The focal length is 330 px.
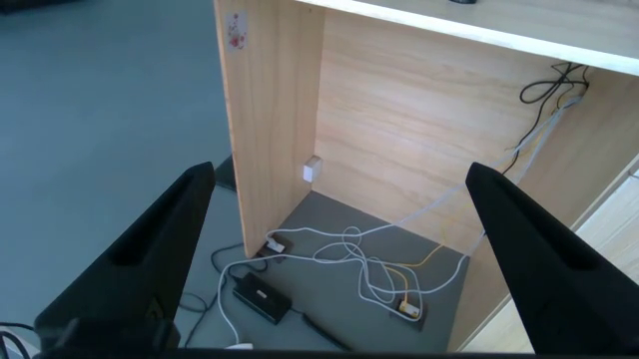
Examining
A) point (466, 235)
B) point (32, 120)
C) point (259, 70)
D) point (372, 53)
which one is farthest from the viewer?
point (32, 120)

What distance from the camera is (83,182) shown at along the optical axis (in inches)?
59.39

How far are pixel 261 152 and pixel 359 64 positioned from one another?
443 millimetres

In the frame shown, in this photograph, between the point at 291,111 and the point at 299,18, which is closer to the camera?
the point at 299,18

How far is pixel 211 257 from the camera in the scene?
1.263 m

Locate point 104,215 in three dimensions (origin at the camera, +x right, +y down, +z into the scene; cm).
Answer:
(-92.0, 12.4, 138.2)

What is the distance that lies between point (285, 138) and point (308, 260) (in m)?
0.495

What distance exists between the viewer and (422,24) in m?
0.465

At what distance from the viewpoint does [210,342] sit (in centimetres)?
106.6

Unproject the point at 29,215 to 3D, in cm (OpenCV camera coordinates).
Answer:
(-121.5, 12.0, 135.4)

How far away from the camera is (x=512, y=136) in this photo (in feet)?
3.271

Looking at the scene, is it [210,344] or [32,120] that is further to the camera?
[32,120]

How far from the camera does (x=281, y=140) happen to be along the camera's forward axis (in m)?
1.085

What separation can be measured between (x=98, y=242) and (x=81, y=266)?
10.9 centimetres

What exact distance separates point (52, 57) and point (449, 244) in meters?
2.892

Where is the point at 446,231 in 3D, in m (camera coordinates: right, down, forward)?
(0.513, 0.182, 1.315)

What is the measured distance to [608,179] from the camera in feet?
1.895

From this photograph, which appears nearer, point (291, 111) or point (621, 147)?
point (621, 147)

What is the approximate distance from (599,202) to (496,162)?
50.7 centimetres

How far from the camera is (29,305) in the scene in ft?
3.610

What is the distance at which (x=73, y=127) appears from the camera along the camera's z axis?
5.886 feet

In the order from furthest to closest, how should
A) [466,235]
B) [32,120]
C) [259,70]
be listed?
[32,120]
[466,235]
[259,70]

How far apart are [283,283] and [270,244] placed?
169 millimetres
